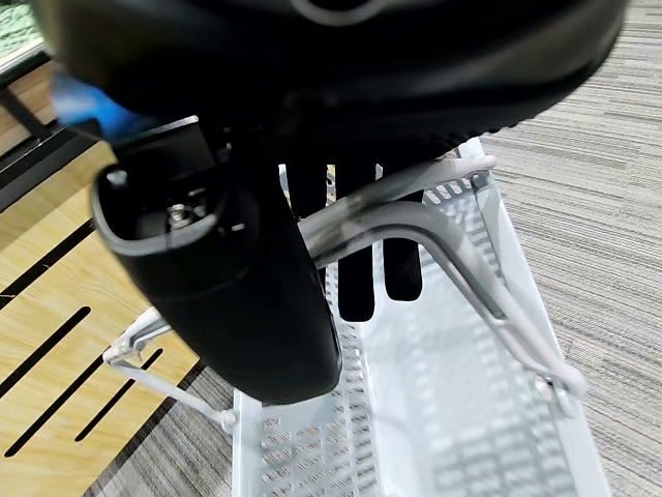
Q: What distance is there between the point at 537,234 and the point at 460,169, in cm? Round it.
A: Approx. 81 centimetres
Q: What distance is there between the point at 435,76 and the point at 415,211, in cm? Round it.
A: Approx. 4 centimetres
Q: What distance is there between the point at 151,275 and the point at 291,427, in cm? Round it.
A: Approx. 28 centimetres
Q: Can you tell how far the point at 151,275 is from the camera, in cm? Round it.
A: Approx. 5 centimetres
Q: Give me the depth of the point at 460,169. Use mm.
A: Approx. 96 millimetres
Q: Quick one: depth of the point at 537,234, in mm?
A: Approx. 757 millimetres
